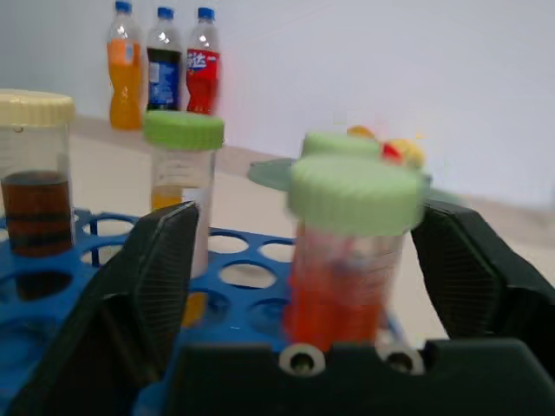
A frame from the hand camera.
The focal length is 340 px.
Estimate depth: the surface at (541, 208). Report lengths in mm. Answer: 534 mm.
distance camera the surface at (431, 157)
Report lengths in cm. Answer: 56.8 cm.
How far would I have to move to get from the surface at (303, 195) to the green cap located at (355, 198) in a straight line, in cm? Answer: 1.5 cm.
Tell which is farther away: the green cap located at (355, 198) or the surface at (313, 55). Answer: The surface at (313, 55).
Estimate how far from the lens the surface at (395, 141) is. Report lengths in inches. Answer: 22.2 in.
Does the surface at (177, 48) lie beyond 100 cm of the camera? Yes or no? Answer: No.
